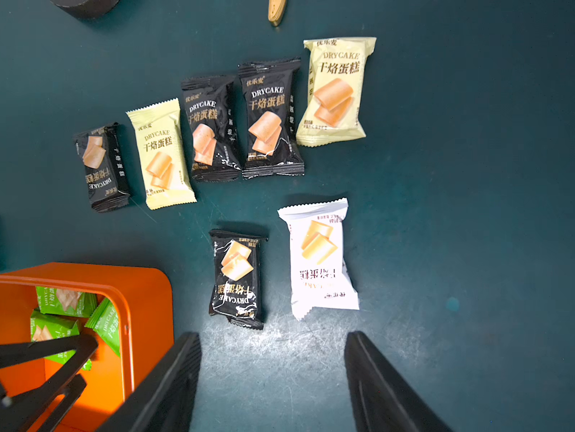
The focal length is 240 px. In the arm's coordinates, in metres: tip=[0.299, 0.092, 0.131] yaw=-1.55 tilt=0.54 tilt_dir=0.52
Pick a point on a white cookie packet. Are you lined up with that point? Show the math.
White cookie packet: pixel (320, 281)
Spot straight below the gripper: (298, 279)
Offset right in the image ≈ 0.018 m
Offset up in the image ≈ 0.000 m
Image right, in the arm's axes = (cos(yaw), sin(yaw)) = (cos(-1.55), sin(-1.55)) = (0.021, -1.000)
Image up, in the arm's axes = (-sin(yaw), cos(yaw)) = (1.000, 0.021)
Move = offset right × image right + offset up × image up = 0.018 × (0.021, -1.000) + 0.000 × (1.000, 0.021) = (0.000, -0.018) m
Target = tip + move = (0.299, 0.092) + (0.000, -0.018) = (0.299, 0.074) m
Length of the move = √(0.000² + (-0.018)²) = 0.018 m
Lined up (within 0.02 m)? 0.018 < 0.02, so yes
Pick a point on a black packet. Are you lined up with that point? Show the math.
Black packet: pixel (265, 77)
Spot straight below the gripper: (298, 279)
Offset right in the image ≈ -0.028 m
Offset up in the image ≈ 0.157 m
Image right, in the arm's axes = (cos(yaw), sin(yaw)) = (cos(-1.55), sin(-1.55)) = (0.021, -1.000)
Image up, in the arm's axes = (-sin(yaw), cos(yaw)) = (1.000, 0.021)
Move = offset right × image right + offset up × image up = -0.028 × (0.021, -1.000) + 0.157 × (1.000, 0.021) = (0.156, 0.031) m
Target = tip + move = (0.299, 0.092) + (0.156, 0.031) = (0.455, 0.123) m
Length of the move = √(0.156² + 0.031²) = 0.159 m
Lined up (within 0.02 m)? 0.159 ≥ 0.02, so no
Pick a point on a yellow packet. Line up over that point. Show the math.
Yellow packet: pixel (330, 123)
Spot straight below the gripper: (298, 279)
Offset right in the image ≈ 0.024 m
Offset up in the image ≈ 0.118 m
Image right, in the arm's axes = (cos(yaw), sin(yaw)) = (cos(-1.55), sin(-1.55)) = (0.021, -1.000)
Image up, in the arm's axes = (-sin(yaw), cos(yaw)) = (1.000, 0.021)
Move = offset right × image right + offset up × image up = 0.024 × (0.021, -1.000) + 0.118 × (1.000, 0.021) = (0.119, -0.022) m
Target = tip + move = (0.299, 0.092) + (0.119, -0.022) = (0.418, 0.070) m
Length of the move = √(0.119² + (-0.022)²) = 0.121 m
Lined up already (within 0.02 m)? 0.121 ≥ 0.02, so no
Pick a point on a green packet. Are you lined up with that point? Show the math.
Green packet: pixel (49, 327)
Spot straight below the gripper: (298, 279)
Offset right in the image ≈ -0.278 m
Offset up in the image ≈ -0.070 m
Image right, in the arm's axes = (cos(yaw), sin(yaw)) = (cos(-1.55), sin(-1.55)) = (0.021, -1.000)
Image up, in the arm's axes = (-sin(yaw), cos(yaw)) = (1.000, 0.021)
Move = offset right × image right + offset up × image up = -0.278 × (0.021, -1.000) + (-0.070) × (1.000, 0.021) = (-0.076, 0.277) m
Target = tip + move = (0.299, 0.092) + (-0.076, 0.277) = (0.223, 0.369) m
Length of the move = √((-0.076)² + 0.277²) = 0.287 m
Lined up (within 0.02 m)? 0.287 ≥ 0.02, so no
